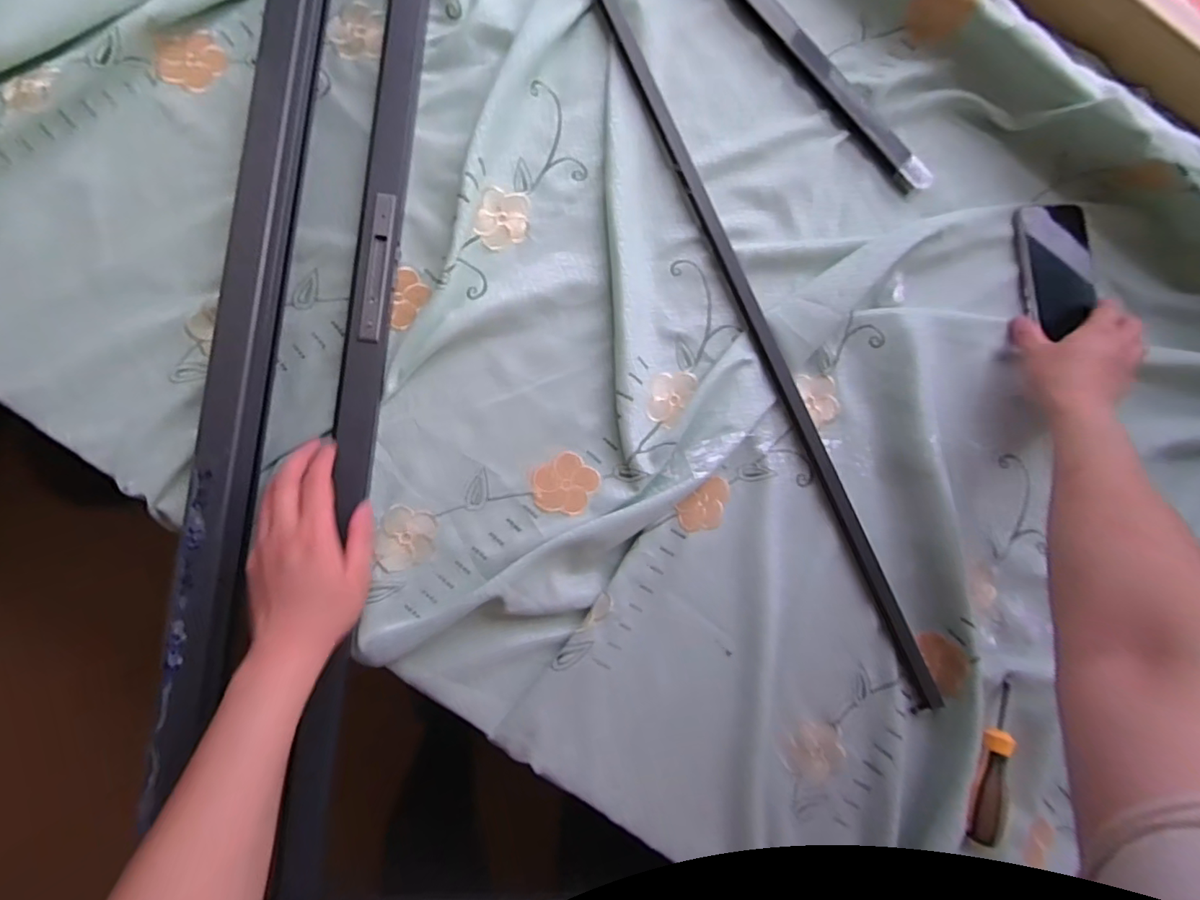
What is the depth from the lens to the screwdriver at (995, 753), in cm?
52.9
